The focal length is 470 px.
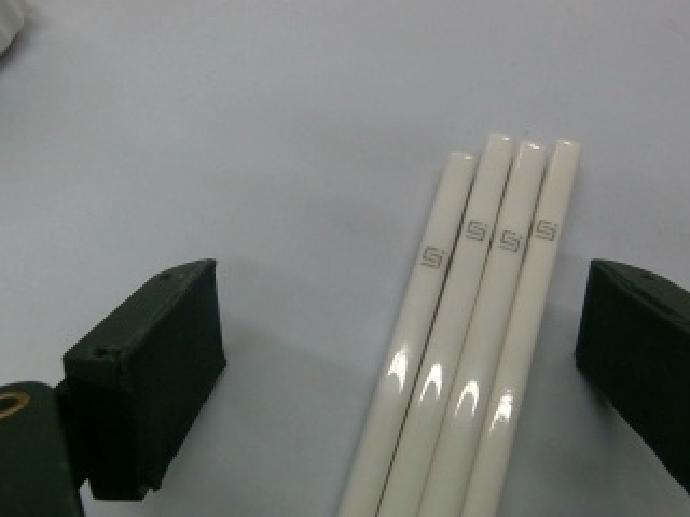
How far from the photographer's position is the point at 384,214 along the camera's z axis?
0.119 meters

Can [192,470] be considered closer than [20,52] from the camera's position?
Yes

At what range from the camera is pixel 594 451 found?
91mm

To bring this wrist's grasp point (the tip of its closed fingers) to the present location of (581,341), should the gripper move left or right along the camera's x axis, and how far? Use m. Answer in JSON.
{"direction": "right", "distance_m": 0.036}

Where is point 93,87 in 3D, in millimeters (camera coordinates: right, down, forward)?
(-76, -52, 143)

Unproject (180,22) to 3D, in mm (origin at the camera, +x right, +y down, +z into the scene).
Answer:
(-54, -78, 156)

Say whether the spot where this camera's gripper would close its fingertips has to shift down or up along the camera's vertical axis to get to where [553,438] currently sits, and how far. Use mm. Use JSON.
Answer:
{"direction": "down", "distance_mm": 30}

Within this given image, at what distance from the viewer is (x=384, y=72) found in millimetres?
142

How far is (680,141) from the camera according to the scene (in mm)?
127

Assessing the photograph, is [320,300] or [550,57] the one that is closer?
[320,300]

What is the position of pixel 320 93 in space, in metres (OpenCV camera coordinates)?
(-0.007, -0.049, 0.139)

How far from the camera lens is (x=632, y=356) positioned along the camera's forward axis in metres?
0.072

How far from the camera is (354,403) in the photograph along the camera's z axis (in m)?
0.097

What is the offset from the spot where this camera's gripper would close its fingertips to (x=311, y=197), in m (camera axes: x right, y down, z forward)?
(-0.021, -0.022, 0.010)

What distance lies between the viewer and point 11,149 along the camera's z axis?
0.133 m

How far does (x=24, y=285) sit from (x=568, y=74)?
0.159 m

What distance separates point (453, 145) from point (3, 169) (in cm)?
12.3

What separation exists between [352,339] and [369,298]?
0.035ft

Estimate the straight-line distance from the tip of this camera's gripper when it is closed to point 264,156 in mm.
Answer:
52

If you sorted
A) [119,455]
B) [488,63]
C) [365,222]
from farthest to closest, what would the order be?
1. [488,63]
2. [365,222]
3. [119,455]

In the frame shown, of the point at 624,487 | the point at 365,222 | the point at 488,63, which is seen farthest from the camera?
the point at 488,63

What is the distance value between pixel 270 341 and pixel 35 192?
77 millimetres

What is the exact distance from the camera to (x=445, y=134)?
13.0 centimetres

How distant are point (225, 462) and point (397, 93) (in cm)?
10.7

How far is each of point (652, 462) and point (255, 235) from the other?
98 mm

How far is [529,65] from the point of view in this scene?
0.142m
